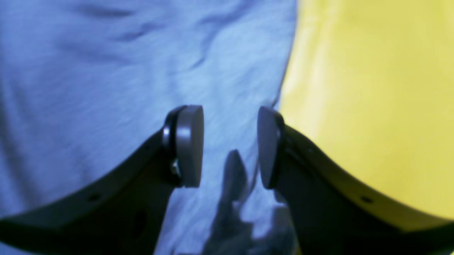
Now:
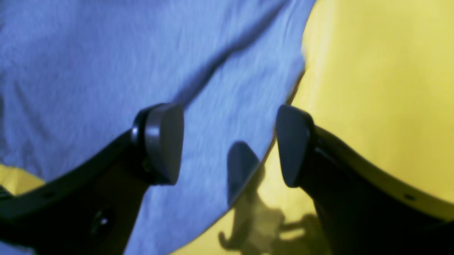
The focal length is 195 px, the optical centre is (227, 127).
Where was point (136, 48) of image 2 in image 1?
[129, 104]
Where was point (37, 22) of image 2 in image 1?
[14, 44]
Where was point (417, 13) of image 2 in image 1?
[390, 131]
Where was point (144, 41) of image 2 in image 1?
[140, 99]
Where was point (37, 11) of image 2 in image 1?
[17, 31]
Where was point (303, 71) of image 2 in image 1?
hidden
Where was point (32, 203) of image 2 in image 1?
on the gripper
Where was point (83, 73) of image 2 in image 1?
[60, 117]
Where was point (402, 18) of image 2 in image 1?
[378, 133]
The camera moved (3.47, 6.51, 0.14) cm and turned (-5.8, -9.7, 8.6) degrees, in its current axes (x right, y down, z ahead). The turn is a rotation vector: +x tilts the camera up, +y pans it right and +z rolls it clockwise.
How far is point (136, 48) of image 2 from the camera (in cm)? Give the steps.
Same point in image 1: (129, 104)
Lens distortion: small
Corrected for the turn = (129, 104) rotated by (5.8, 9.7, -8.6) degrees = (163, 98)
Disparity in y = 98 - 48 = 50 px
Pixels from centre = 98 - 127 = -29 px
Depth = (focal length * move down - pixels from centre * move ahead) / disparity = (195 * 6.51 - (-29) * 0.14) / 50 = (1269.45 - (-4.06)) / 50 = 1273.51 / 50 = 25.5 cm
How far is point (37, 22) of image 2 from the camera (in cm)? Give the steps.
Same point in image 1: (14, 44)
Lens distortion: too large to triangulate
Estimated depth: about 31.1 cm
